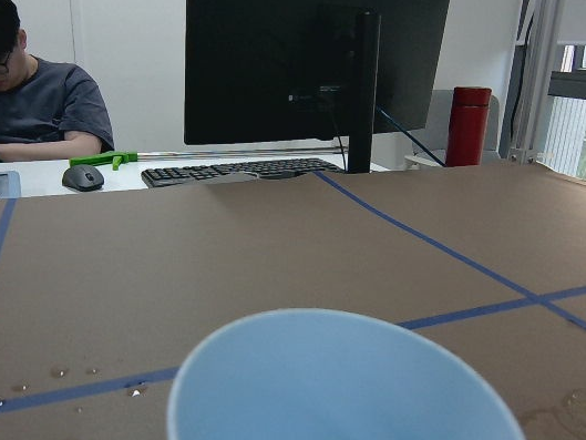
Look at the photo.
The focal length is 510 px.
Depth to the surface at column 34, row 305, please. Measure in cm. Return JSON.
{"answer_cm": 36}
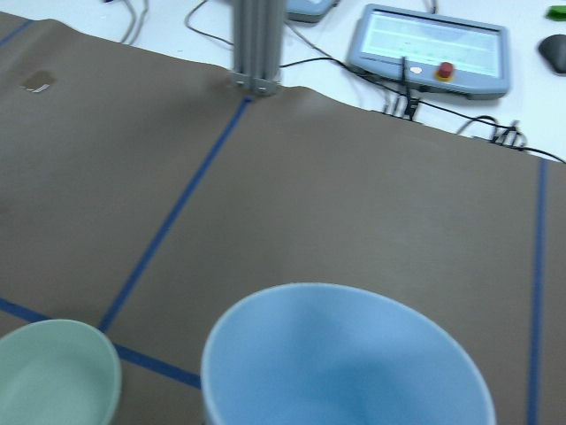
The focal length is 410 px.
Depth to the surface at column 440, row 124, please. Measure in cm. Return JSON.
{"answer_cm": 63}
